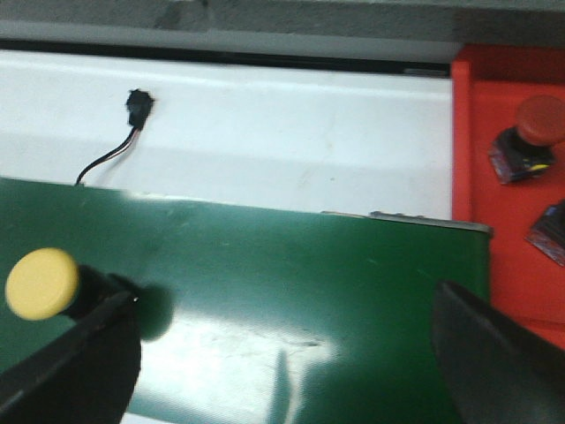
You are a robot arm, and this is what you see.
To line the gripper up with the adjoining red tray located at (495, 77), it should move 18.7 cm to the right and 3.8 cm up.
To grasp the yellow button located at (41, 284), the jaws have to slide left.
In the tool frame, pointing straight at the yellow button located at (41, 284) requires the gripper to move down.
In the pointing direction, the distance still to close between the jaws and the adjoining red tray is 30.7 cm.
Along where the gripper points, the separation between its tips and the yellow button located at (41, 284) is 8.5 cm.
